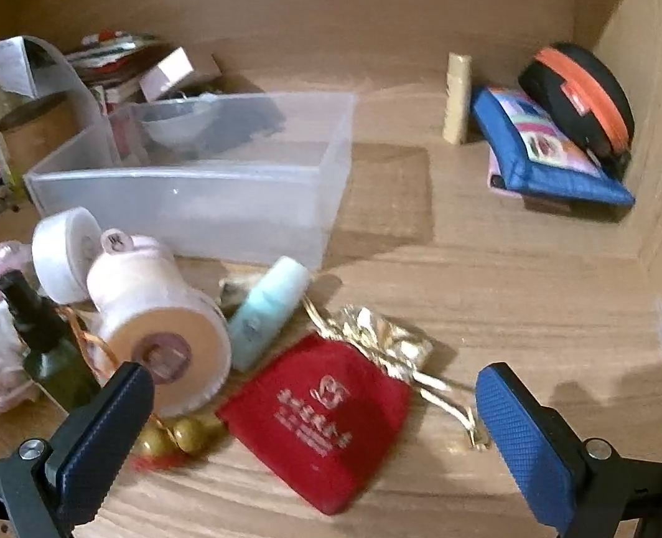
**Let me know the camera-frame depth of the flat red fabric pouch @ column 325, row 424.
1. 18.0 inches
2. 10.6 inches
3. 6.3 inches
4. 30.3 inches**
3

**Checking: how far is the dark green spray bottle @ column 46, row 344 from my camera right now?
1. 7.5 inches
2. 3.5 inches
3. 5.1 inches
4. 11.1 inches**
3

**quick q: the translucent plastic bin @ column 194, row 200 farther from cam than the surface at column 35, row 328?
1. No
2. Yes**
2

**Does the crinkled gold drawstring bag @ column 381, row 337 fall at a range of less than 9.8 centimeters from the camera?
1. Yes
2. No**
2

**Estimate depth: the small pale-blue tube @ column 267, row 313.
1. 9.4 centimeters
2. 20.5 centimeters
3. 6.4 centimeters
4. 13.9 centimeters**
2

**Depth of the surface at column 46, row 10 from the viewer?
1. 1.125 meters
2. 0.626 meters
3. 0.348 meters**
3

